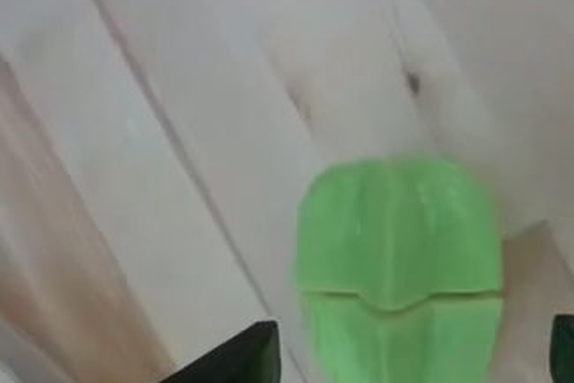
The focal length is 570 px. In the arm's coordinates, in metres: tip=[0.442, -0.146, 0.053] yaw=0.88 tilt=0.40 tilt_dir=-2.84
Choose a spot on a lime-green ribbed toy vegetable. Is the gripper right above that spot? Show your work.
Lime-green ribbed toy vegetable: at (398, 267)
Spot straight below the gripper: (441, 310)
Gap right in the image: about -0.010 m
Gap up in the image: about 0.010 m
Image right, in the arm's axes = (cos(yaw), sin(yaw)) = (cos(0.88), sin(0.88)) = (0.637, 0.771)
Image up, in the arm's axes = (-sin(yaw), cos(yaw)) = (-0.771, 0.637)
Move = gap right * image right + gap up * image up = -0.010 * (0.637, 0.771) + 0.010 * (-0.771, 0.637) = (-0.014, -0.001) m
New position = tip + move = (0.442, -0.146) + (-0.014, -0.001) = (0.428, -0.147) m
Distance to move = sqrt((-0.014)^2 + (-0.001)^2) = 0.014 m
Lined up (within 0.02 m)? 0.014 < 0.02, so yes
